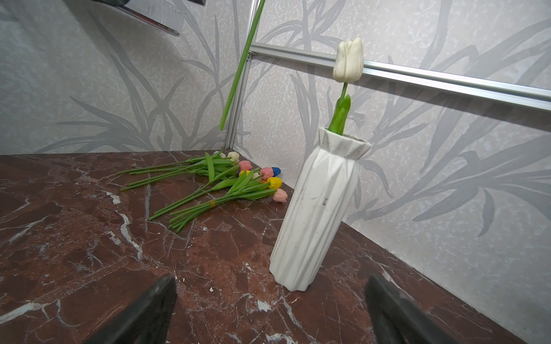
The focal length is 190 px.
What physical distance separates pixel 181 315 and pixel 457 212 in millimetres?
588

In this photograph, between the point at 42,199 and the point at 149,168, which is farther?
the point at 149,168

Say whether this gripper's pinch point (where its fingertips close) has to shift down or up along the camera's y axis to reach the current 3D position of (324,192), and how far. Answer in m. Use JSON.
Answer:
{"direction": "up", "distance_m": 0.027}

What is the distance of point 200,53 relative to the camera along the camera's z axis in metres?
0.68

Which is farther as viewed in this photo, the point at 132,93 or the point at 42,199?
the point at 132,93

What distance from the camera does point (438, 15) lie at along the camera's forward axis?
17.16 inches

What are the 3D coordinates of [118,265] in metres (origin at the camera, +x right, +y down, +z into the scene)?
(-0.210, 0.122, 0.273)

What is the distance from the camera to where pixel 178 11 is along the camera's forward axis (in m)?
0.50

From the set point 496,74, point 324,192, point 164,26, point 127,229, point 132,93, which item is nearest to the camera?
point 324,192

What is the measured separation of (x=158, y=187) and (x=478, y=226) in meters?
0.73

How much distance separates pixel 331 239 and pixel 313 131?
434mm

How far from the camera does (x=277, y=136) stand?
2.460 ft

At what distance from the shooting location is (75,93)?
0.50 metres

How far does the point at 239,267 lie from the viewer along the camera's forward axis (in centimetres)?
32.8

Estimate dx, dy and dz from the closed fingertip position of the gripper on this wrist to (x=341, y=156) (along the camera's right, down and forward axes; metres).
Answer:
(0.095, -0.070, 0.154)

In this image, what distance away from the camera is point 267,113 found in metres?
0.77

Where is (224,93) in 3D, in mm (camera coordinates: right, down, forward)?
(-182, -312, 809)

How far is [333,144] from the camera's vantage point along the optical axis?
0.24 m

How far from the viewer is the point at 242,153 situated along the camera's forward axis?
883 mm

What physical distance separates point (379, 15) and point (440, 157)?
0.37 meters

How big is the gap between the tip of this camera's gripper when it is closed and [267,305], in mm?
231

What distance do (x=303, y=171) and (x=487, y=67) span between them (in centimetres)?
46.1

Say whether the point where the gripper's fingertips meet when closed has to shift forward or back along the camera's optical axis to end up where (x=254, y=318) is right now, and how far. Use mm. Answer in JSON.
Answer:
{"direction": "forward", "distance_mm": 169}

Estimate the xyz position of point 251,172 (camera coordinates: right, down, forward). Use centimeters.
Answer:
(-5.1, -0.3, 56.9)

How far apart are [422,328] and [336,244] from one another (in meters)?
0.43

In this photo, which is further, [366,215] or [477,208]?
[366,215]

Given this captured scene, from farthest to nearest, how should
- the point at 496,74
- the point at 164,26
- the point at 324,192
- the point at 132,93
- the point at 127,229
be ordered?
the point at 132,93
the point at 164,26
the point at 496,74
the point at 127,229
the point at 324,192
